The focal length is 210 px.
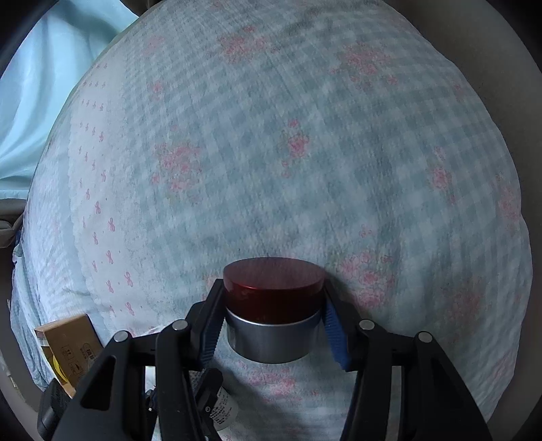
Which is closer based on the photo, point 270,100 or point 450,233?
point 450,233

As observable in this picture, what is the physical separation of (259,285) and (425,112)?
0.149 m

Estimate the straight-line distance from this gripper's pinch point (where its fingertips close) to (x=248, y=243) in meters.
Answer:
0.033

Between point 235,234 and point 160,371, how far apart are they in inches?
3.73

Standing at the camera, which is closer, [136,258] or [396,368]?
[396,368]

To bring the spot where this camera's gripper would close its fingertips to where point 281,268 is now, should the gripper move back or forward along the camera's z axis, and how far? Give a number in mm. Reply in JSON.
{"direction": "back", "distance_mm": 25}

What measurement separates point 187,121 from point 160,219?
80 mm

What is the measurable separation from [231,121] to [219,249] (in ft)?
0.288

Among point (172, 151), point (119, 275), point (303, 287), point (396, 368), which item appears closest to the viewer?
point (303, 287)

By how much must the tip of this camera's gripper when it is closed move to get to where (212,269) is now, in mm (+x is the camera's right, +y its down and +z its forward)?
(-42, -11, 9)

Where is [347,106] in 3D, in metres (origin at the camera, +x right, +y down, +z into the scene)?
(0.047, -0.078, 0.105)

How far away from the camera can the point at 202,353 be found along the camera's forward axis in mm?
65

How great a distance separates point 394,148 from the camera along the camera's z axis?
101 millimetres

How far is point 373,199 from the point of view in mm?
106

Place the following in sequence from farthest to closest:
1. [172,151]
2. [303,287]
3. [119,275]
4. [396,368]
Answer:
[119,275], [172,151], [396,368], [303,287]

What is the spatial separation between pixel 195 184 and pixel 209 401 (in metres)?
0.157

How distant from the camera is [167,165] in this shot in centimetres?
14.2

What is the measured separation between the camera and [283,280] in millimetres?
88

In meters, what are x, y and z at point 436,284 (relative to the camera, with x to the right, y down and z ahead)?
(0.103, 0.033, 0.097)

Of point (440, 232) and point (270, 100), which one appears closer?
point (440, 232)

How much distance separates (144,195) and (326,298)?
0.158 metres

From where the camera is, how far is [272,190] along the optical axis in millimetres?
122

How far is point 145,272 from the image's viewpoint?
15.8cm

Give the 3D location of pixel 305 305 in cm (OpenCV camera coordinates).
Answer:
(1.4, 3.0, 8.3)

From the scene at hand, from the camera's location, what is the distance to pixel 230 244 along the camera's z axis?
0.133 metres

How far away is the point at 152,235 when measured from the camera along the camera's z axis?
152mm

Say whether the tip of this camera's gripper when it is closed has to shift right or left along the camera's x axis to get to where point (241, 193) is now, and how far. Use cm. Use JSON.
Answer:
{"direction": "left", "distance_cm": 2.0}
